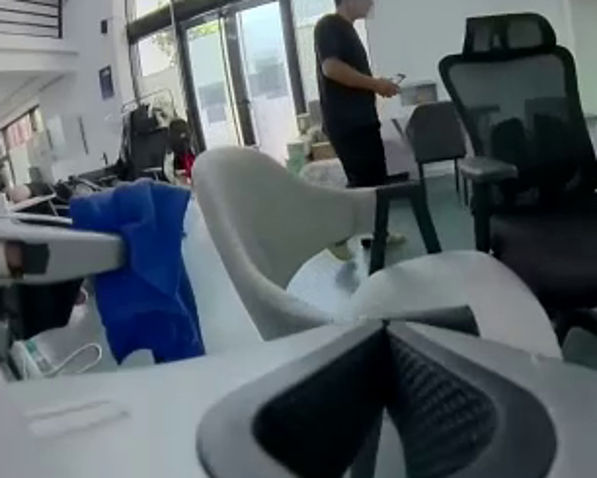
Seen from the camera, which is farther off, the point at (469, 10) or the point at (164, 227)?
point at (469, 10)
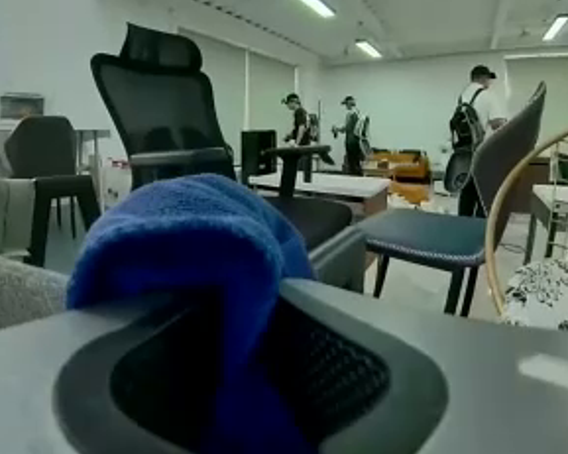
Seen from the camera, which is farther off, the point at (500, 168) or the point at (181, 18)?
point at (181, 18)
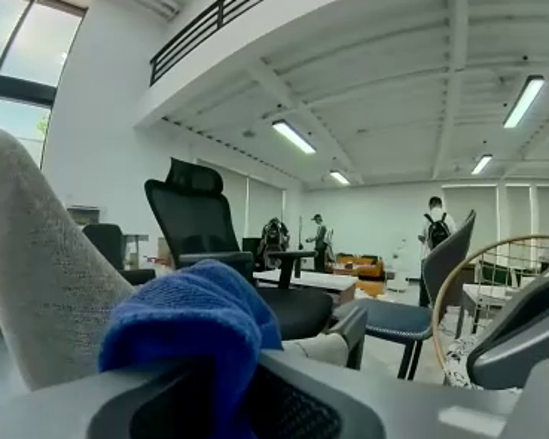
Seen from the camera, which is farther off, the point at (97, 247) or the point at (183, 247)?
point at (97, 247)
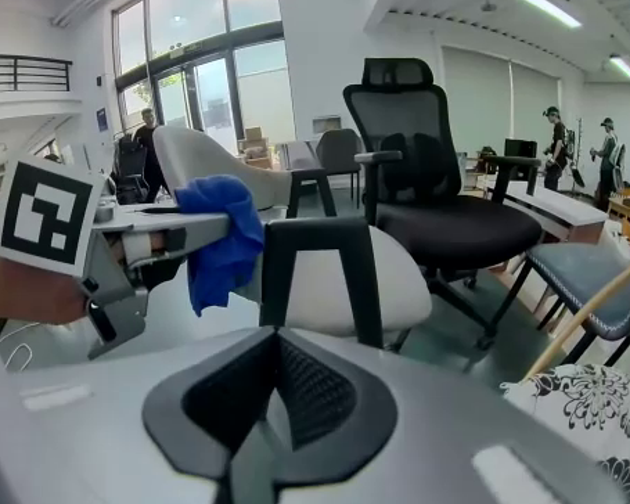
Seen from the camera, which is farther off, the point at (366, 53) or the point at (244, 117)?
point at (244, 117)
